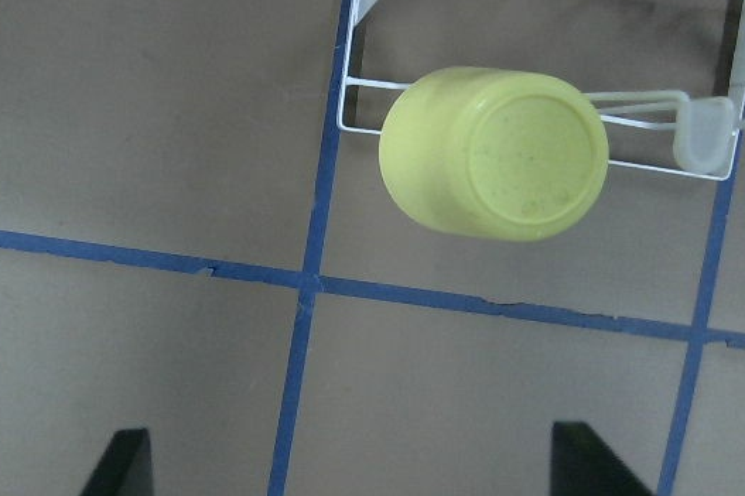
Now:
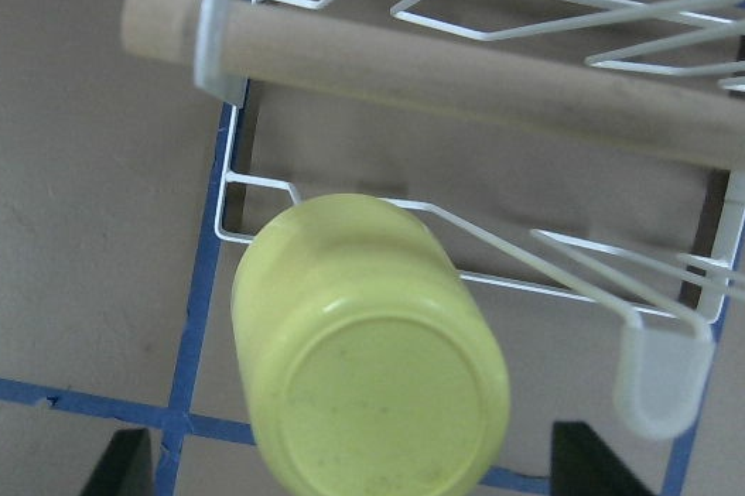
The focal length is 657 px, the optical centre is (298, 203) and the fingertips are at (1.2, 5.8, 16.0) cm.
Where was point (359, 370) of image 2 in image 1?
[516, 132]
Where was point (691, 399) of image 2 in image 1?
[723, 147]
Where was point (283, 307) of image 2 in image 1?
[459, 105]
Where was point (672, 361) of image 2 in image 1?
[709, 123]
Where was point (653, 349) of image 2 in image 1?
[697, 115]
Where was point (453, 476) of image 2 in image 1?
[575, 200]
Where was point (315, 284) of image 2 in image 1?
[481, 84]
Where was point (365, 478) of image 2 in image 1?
[521, 203]
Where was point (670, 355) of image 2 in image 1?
[708, 118]
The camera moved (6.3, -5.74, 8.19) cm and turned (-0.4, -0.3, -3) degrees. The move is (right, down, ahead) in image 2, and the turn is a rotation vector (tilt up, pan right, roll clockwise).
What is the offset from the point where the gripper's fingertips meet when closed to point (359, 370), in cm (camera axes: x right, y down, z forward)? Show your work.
In image 1: (516, 132)
Lens distortion: small
Corrected for the turn = (516, 132) rotated by (0.4, 0.3, 3) degrees = (524, 139)
Disparity in y = 139 - 370 = -231 px
Pixels from centre = 139 - 203 = -64 px
Depth = (focal length * move down - pixels from centre * move ahead) / disparity = (657 * (-5.74) - (-64) * 8.19) / (-231) = (-3771.18 - (-524.16)) / (-231) = -3247.02 / (-231) = 14.1 cm
Right of the camera = (x - centre x) * depth / focal length = (359 - 298) * 14.1 / 657 = 1.3 cm
Down from the camera = (y - centre y) * depth / focal length = (370 - 203) * 14.1 / 657 = 3.6 cm
Offset = (right, down, depth) - fingertips = (1.3, 3.6, 14.1) - (1.2, 5.8, 16.0) = (0.1, -2.2, -1.9) cm
Would closing now pinch that exact spot? no
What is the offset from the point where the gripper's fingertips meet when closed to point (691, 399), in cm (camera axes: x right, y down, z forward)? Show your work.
In image 1: (723, 147)
Lens distortion: small
Corrected for the turn = (723, 147) rotated by (0.4, 0.3, 3) degrees = (731, 165)
Disparity in y = 165 - 399 = -234 px
Pixels from centre = 165 - 203 = -38 px
Depth = (focal length * move down - pixels from centre * move ahead) / disparity = (657 * (-5.74) - (-38) * 8.19) / (-234) = (-3771.18 - (-311.22)) / (-234) = -3459.96 / (-234) = 14.8 cm
Right of the camera = (x - centre x) * depth / focal length = (691 - 298) * 14.8 / 657 = 8.9 cm
Down from the camera = (y - centre y) * depth / focal length = (399 - 203) * 14.8 / 657 = 4.4 cm
Offset = (right, down, depth) - fingertips = (8.9, 4.4, 14.8) - (1.2, 5.8, 16.0) = (7.7, -1.4, -1.2) cm
Would closing now pinch that exact spot? no
